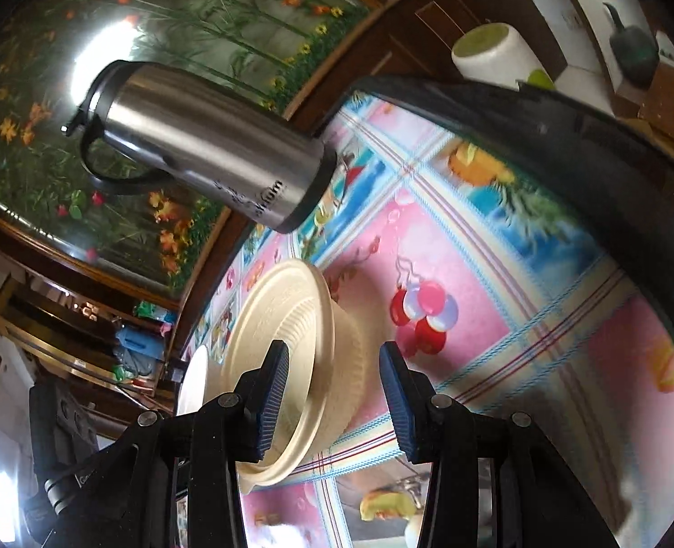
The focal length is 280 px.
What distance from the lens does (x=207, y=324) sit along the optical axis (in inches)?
20.06

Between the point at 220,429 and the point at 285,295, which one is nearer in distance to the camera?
the point at 220,429

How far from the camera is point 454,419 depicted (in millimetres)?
68

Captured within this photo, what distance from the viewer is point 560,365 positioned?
2.81 inches

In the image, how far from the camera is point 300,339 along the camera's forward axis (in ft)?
0.669

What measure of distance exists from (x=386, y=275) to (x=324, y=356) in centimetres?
7.0

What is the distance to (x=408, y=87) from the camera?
0.728 feet

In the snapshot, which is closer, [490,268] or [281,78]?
[490,268]

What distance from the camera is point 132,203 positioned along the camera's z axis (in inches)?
39.04

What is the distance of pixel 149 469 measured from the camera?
4.5 centimetres

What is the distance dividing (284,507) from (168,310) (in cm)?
149.9

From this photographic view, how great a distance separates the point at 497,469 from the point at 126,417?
417.7cm

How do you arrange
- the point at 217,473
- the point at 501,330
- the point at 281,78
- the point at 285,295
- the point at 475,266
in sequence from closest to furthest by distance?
the point at 217,473 < the point at 501,330 < the point at 475,266 < the point at 285,295 < the point at 281,78

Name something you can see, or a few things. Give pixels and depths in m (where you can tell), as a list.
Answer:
- white roll (493, 55)
- cream bowl (300, 330): 0.205 m
- white bowl (194, 380): 0.287 m

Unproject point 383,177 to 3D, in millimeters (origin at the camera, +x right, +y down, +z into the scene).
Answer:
(37, -76, 208)

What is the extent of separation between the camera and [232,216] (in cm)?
110.3

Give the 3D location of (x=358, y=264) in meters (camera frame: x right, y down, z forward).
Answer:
(0.015, -0.007, 0.191)

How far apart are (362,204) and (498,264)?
0.423 feet
